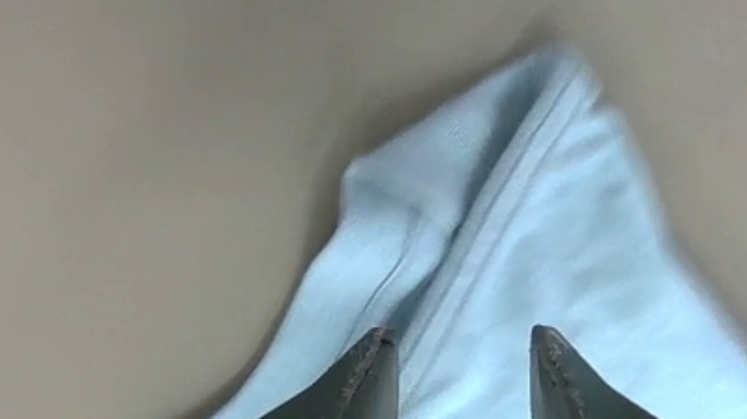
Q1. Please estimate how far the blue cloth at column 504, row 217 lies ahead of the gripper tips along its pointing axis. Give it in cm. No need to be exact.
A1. 5 cm

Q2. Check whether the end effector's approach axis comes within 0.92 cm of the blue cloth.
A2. no

